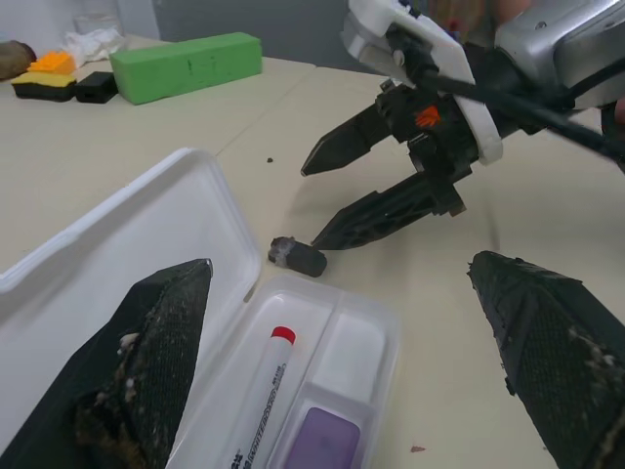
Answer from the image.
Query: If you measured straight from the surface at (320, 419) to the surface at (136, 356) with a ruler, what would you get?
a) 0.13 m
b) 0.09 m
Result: a)
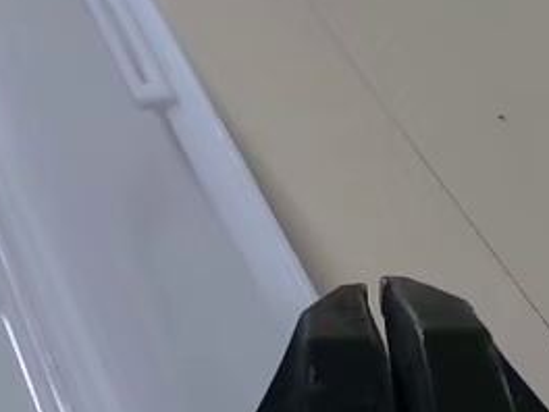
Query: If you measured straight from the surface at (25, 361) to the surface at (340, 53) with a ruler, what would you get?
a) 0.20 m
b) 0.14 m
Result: b)
